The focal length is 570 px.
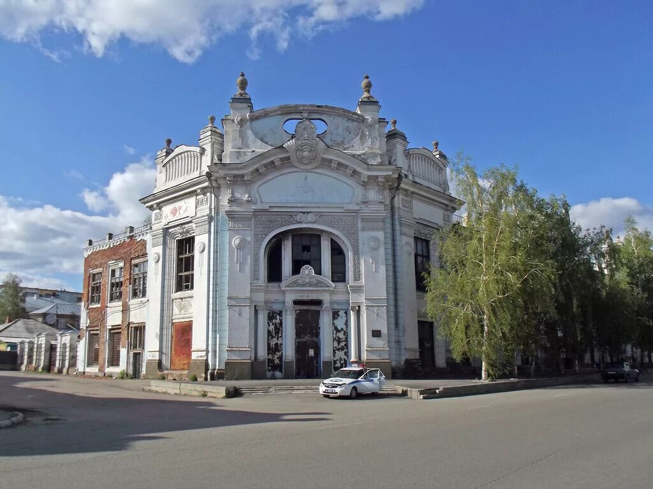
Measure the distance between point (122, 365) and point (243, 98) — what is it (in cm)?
1690

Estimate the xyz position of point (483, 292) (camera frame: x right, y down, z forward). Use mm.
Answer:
(7023, 2160, 25625)

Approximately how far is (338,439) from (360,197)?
19.8 meters

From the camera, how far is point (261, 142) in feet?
97.6

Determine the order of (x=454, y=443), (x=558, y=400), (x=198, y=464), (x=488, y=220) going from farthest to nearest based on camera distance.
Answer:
(x=488, y=220) → (x=558, y=400) → (x=454, y=443) → (x=198, y=464)

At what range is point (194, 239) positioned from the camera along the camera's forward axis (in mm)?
30703

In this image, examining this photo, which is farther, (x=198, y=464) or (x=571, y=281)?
(x=571, y=281)

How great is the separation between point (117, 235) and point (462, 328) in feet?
75.0

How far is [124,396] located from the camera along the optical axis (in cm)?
2225

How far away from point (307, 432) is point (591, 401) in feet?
35.4

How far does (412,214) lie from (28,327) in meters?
45.1

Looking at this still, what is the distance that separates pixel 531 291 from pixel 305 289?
10713 mm

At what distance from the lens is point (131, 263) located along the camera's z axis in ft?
115

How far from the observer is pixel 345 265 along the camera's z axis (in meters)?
29.2

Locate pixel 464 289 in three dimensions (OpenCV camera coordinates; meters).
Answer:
(6.41, 2.09, 26.50)

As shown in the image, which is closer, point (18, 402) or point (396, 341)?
point (18, 402)

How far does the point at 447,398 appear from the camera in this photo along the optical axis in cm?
2102

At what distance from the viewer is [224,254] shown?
28.6 m

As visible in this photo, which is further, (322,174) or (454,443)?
(322,174)

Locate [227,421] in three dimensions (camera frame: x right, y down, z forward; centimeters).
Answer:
(-242, 436, 1401)

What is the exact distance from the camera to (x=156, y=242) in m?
32.2

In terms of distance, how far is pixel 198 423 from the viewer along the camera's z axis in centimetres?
1359

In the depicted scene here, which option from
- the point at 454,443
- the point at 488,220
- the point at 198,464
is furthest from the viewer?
the point at 488,220
